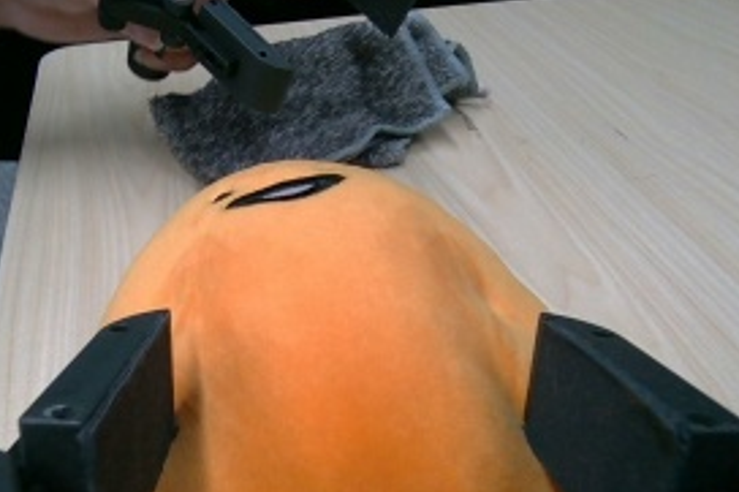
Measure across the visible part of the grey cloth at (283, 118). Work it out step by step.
Physical span ≈ 17.9 cm
Edges: (173, 149), (472, 66)
Apparent span = √((472 - 173)² + (149 - 66)²) = 310 px
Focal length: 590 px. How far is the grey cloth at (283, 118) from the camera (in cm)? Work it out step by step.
Depth = focal length · physical span / apparent span = 590 · 17.9 / 310 = 34.1 cm
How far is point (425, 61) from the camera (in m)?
0.340
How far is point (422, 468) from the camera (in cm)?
8.3
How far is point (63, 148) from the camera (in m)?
0.347
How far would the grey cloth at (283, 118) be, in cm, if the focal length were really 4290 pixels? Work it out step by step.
Depth = focal length · physical span / apparent span = 4290 · 17.9 / 310 = 247.7 cm
